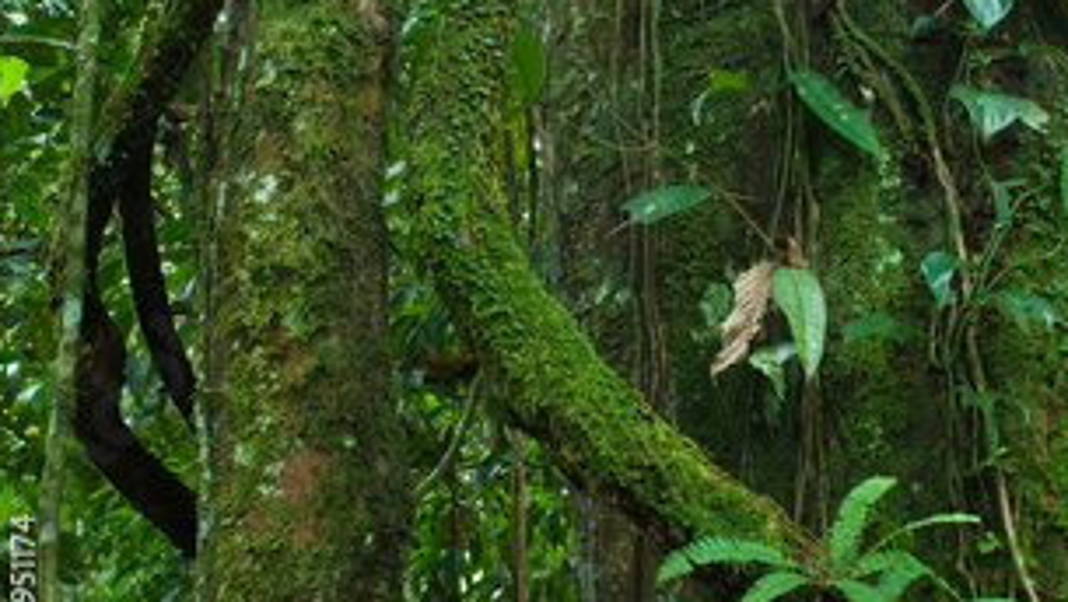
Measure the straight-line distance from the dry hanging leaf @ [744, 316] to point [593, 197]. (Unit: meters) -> 0.52 m
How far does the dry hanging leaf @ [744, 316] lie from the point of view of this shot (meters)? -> 2.12 m
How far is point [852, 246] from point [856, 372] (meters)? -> 0.15 m
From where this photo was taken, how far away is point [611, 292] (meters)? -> 2.52 m
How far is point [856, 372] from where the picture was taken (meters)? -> 2.29 m
